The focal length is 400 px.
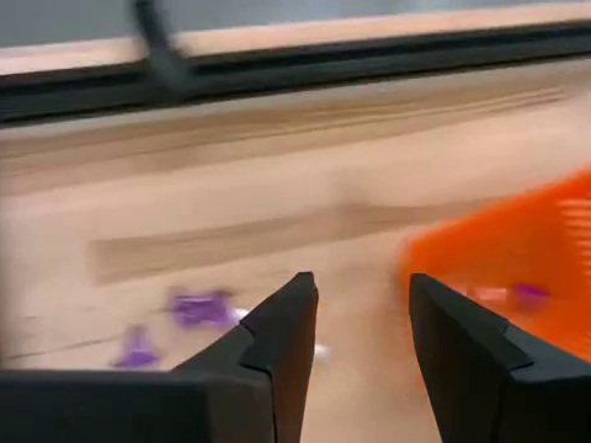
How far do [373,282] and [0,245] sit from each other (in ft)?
0.661

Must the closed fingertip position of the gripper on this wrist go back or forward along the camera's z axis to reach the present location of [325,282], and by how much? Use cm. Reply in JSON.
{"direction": "forward", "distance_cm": 12.6}

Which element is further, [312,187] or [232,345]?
[312,187]

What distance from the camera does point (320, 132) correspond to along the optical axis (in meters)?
0.246

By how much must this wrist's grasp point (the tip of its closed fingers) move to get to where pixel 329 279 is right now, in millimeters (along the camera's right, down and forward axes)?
(0, 15, 127)

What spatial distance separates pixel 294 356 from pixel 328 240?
0.547ft

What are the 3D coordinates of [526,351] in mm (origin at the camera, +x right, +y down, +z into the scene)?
(37, 21, 60)

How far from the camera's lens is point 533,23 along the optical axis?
25.9cm

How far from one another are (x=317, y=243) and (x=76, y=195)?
13.4 centimetres

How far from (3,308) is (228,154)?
0.458ft

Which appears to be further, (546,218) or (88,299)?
(546,218)

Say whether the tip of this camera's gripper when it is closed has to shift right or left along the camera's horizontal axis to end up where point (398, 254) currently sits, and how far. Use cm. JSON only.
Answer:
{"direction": "right", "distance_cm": 4.3}

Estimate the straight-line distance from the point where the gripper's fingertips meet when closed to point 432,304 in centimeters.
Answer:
2.6

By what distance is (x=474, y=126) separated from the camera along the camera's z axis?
25.9 cm

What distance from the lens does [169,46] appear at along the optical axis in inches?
8.37

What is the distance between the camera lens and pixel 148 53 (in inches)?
8.34

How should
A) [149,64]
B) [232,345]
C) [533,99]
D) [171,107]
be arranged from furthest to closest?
[533,99] → [171,107] → [149,64] → [232,345]

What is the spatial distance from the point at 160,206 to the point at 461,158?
0.189 metres

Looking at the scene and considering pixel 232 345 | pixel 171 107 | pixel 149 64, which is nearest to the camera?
pixel 232 345

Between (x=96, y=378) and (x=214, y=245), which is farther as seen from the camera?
(x=214, y=245)

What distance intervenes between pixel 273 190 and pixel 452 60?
0.147 meters

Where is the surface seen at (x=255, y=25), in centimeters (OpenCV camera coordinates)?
(-2.4, -11.9, 24.4)

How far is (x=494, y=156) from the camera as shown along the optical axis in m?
0.258

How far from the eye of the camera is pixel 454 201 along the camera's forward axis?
25.0 centimetres

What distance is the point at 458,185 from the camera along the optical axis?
0.252 metres

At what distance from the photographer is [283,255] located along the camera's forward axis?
234mm

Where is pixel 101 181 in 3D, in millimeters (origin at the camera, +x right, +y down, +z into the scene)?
(-106, -22, 228)
